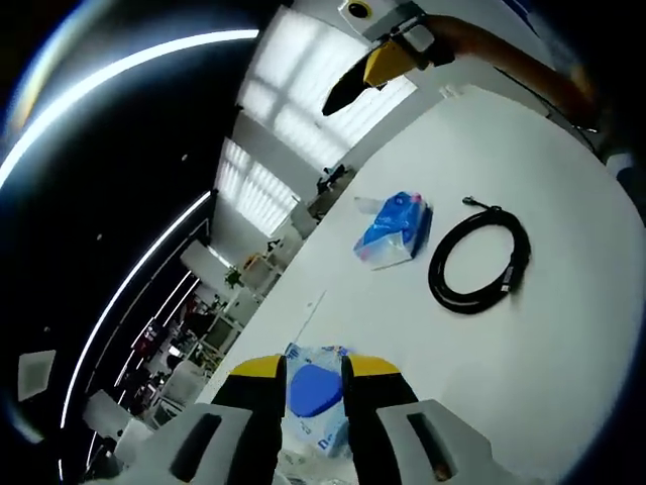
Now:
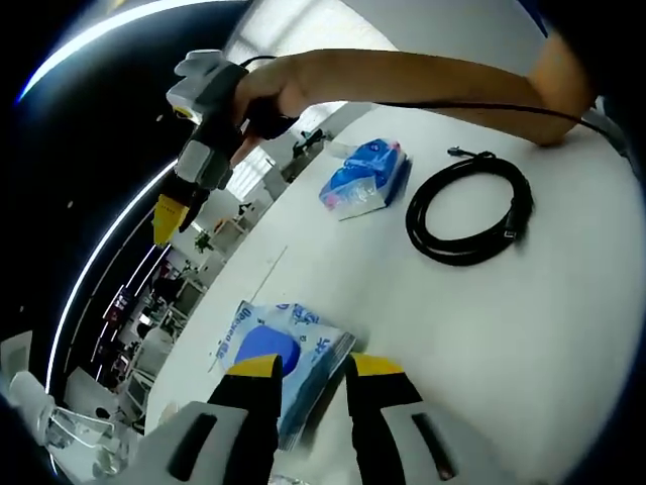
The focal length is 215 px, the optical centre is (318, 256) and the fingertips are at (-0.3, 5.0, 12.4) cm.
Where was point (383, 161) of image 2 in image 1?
[407, 215]
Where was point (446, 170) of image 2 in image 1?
[463, 223]
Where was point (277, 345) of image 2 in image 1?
[323, 380]
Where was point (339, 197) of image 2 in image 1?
[371, 251]
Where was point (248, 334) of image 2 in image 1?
[297, 372]
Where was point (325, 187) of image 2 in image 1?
[359, 242]
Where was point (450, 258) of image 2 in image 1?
[463, 307]
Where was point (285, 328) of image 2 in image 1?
[331, 367]
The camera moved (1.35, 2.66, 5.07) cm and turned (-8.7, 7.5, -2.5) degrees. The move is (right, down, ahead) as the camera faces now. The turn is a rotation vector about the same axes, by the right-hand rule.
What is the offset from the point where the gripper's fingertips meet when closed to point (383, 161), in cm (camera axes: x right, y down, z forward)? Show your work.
Same point in image 1: (407, 215)
Lens distortion: too large to triangulate
Estimated depth ≈ 27.4 cm
Right of the camera ≈ 9.2 cm
Down from the camera ≈ -13.5 cm
Offset = (right, down, depth) - fingertips = (9.2, -13.5, 27.4) - (-0.3, 5.0, 12.4) = (9.5, -18.5, 15.0) cm
Would the fingertips close on that exact spot? no
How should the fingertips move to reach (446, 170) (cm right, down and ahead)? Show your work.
Same point in image 1: (463, 223)
Lens distortion: too large to triangulate
Estimated depth ≈ 19.5 cm
Right of the camera ≈ 14.5 cm
Down from the camera ≈ -9.7 cm
Offset = (right, down, depth) - fingertips = (14.5, -9.7, 19.5) - (-0.3, 5.0, 12.4) = (14.8, -14.7, 7.1) cm
Would the fingertips close on that exact spot? no
